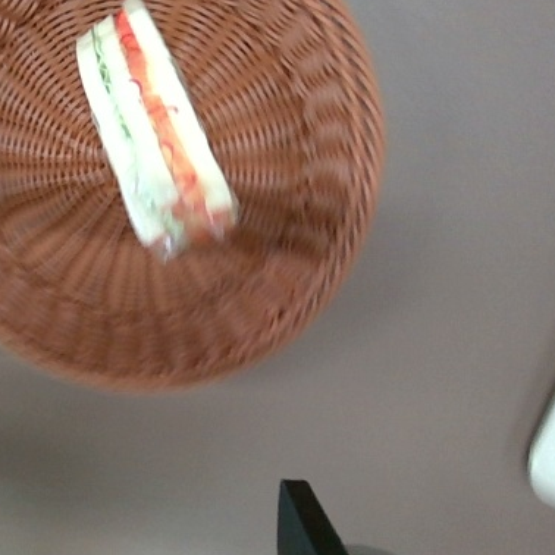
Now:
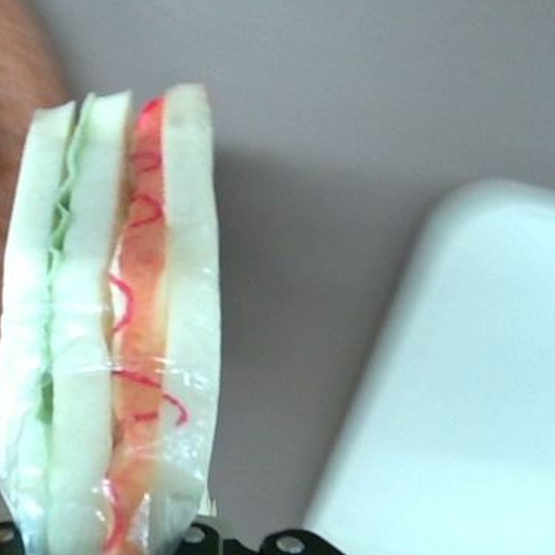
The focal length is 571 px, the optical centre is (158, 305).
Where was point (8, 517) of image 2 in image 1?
on the gripper
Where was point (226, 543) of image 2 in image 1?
on the gripper
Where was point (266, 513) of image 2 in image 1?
[488, 447]
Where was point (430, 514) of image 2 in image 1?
out of view
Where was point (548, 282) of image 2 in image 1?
out of view
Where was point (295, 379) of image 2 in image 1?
[522, 323]
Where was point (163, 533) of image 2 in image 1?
moved
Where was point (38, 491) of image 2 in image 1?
moved
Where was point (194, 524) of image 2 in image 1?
on the gripper
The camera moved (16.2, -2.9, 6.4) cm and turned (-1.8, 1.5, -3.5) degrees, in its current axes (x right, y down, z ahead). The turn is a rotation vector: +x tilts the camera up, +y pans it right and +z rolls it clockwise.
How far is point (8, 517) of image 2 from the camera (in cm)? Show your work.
In image 1: it moves with the camera, so can't triangulate
Depth ≈ 12.7 cm
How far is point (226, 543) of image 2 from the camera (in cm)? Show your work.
In image 1: it moves with the camera, so can't triangulate
Depth ≈ 11.7 cm
